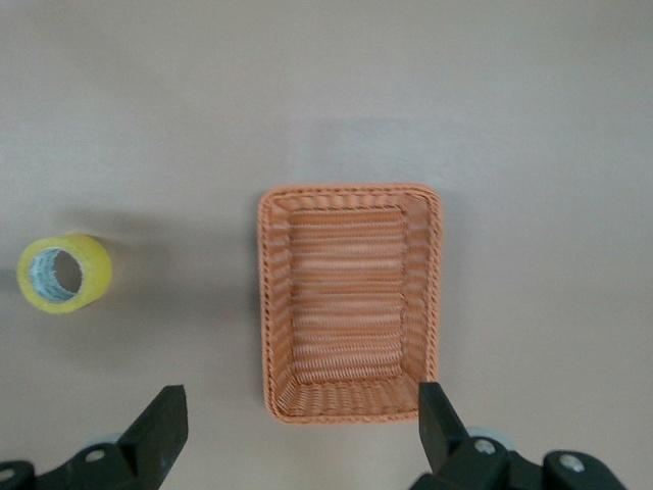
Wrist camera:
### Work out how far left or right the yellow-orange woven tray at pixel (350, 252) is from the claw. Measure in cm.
right 4.7

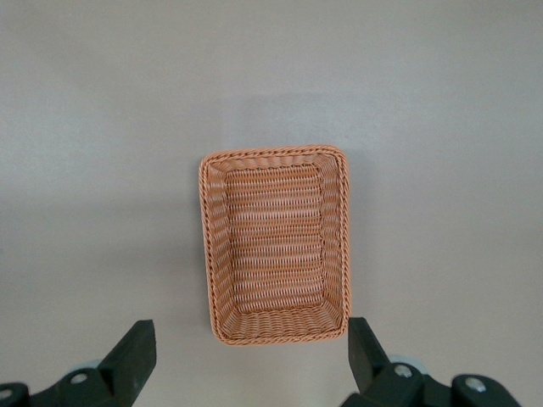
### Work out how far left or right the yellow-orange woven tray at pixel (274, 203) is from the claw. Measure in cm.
right 1.6

